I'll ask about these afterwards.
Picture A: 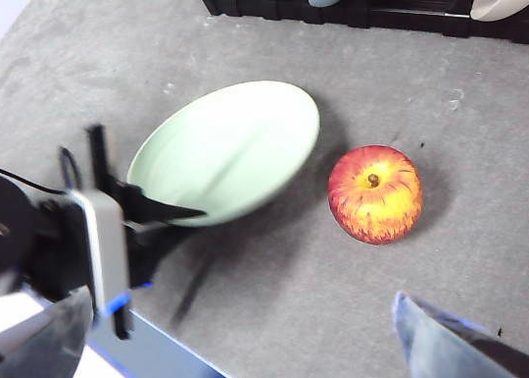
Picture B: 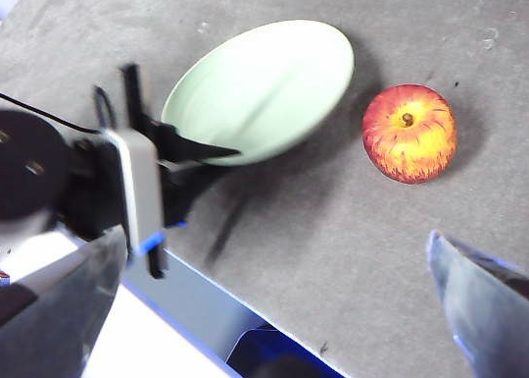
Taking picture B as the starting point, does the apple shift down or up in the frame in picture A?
down
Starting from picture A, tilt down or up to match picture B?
down
